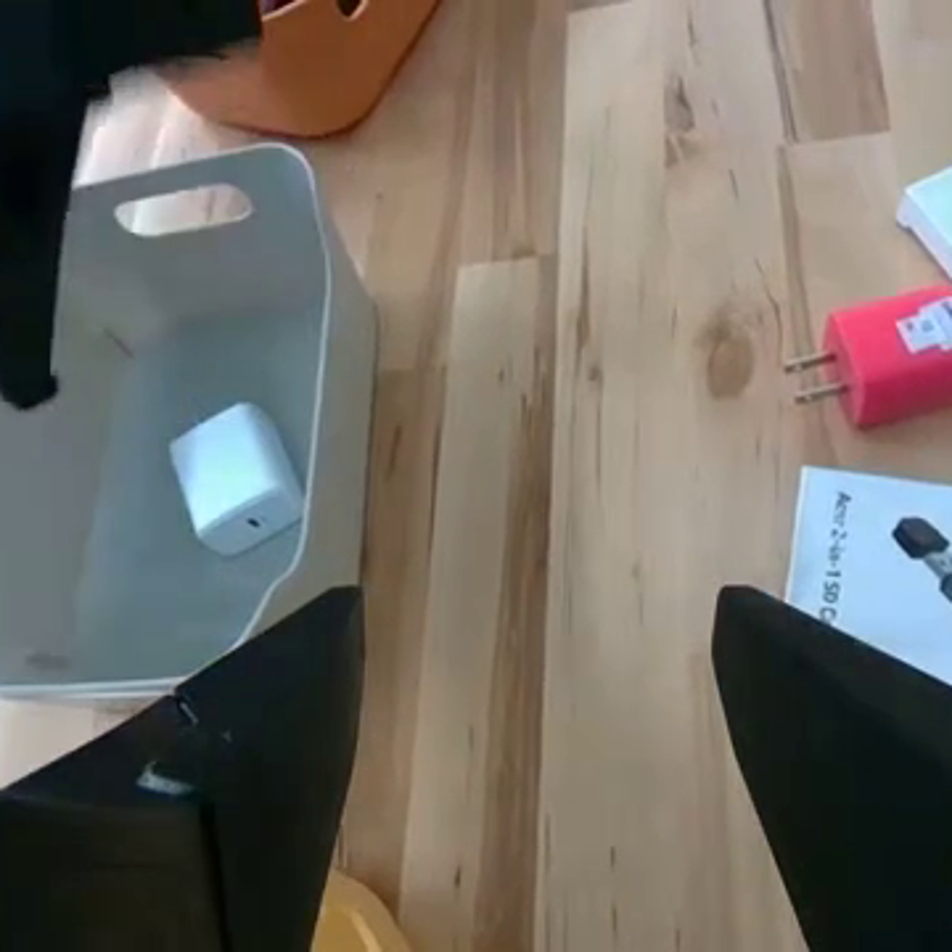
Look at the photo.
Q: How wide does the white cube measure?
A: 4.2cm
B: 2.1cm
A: A
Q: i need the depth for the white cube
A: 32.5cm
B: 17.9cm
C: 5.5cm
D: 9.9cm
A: A
